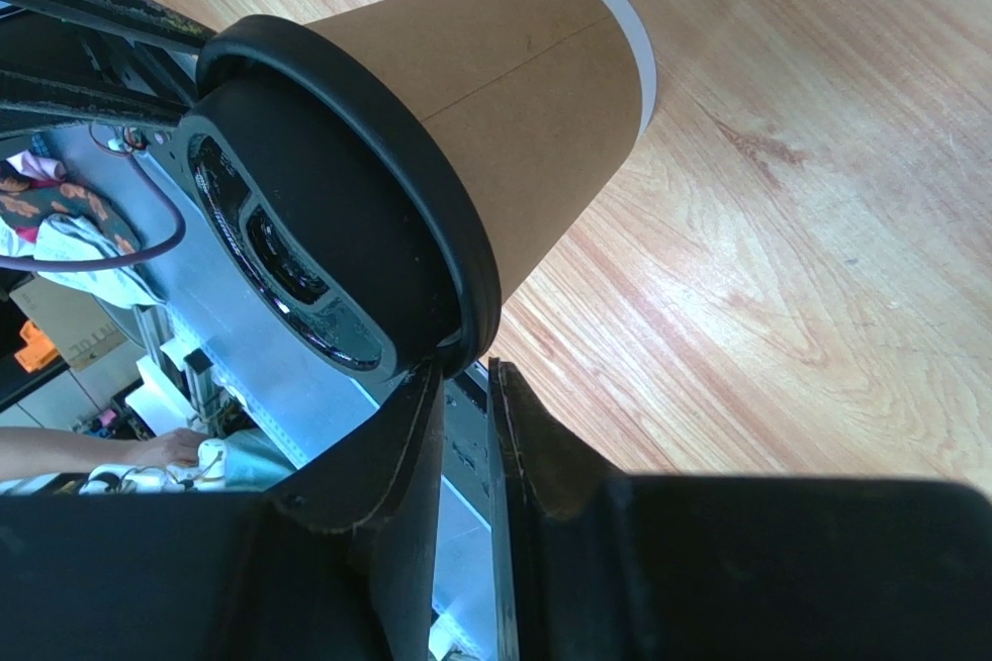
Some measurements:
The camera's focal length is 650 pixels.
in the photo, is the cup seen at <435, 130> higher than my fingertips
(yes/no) yes
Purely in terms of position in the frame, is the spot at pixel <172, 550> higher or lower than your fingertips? lower
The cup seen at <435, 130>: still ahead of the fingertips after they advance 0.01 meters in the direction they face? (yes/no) yes
